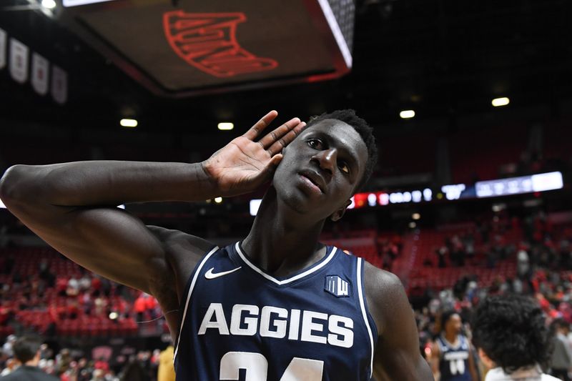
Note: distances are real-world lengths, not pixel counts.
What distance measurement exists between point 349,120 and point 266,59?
450 centimetres

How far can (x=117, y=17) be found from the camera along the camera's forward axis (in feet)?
16.3

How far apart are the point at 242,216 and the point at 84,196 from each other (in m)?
20.9

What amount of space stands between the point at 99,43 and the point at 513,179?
17.7 metres

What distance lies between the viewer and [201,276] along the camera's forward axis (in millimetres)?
1704

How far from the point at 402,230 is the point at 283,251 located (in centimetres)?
2171

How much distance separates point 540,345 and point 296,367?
1345 mm

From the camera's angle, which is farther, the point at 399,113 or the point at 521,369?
the point at 399,113

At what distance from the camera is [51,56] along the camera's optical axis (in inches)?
712

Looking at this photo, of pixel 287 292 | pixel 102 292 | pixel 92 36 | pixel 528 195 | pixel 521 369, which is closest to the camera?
pixel 287 292

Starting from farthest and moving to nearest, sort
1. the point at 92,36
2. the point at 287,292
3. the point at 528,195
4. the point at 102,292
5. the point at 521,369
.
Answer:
the point at 528,195 → the point at 102,292 → the point at 92,36 → the point at 521,369 → the point at 287,292

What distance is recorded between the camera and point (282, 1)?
16.3 ft

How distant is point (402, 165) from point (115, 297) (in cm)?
1212

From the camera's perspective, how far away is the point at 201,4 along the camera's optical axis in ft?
16.8

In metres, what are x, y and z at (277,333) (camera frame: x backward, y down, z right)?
(-1.58, 0.38, -0.02)

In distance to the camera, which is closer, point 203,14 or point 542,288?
point 203,14

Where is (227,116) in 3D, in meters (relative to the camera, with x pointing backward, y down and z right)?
(-23.09, -2.88, -2.31)

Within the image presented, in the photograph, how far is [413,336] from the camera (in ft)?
5.74

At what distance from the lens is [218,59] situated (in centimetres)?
605

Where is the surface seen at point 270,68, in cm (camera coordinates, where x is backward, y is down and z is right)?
(-646, -133, -17)

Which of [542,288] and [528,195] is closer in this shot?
[542,288]

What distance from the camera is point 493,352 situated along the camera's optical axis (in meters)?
2.46

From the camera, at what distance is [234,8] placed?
5.16m
